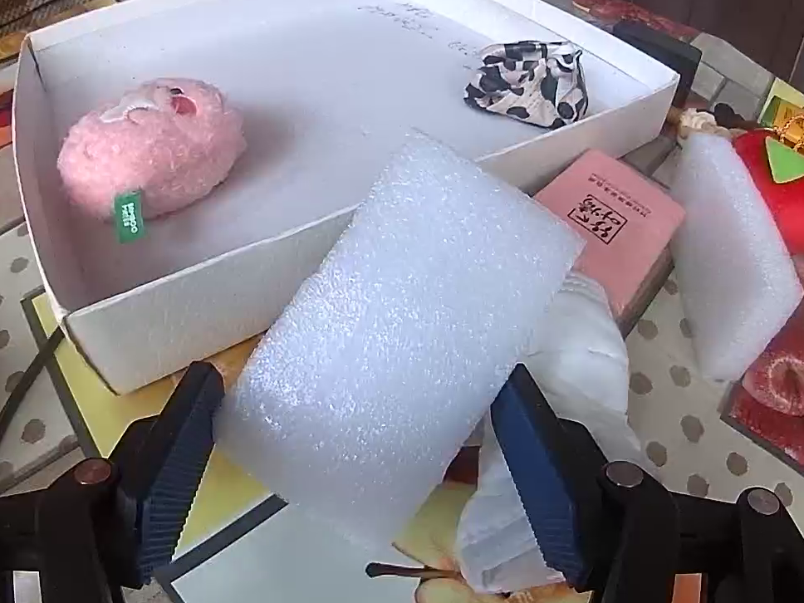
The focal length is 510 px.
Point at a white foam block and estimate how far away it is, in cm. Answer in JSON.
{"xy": [350, 409], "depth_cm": 10.6}
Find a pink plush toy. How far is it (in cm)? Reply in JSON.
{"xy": [170, 139], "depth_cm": 16.7}
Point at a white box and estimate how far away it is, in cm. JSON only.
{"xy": [336, 57], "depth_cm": 29.3}
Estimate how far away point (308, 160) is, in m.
0.22
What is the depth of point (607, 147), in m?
0.21
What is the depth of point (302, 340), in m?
0.11
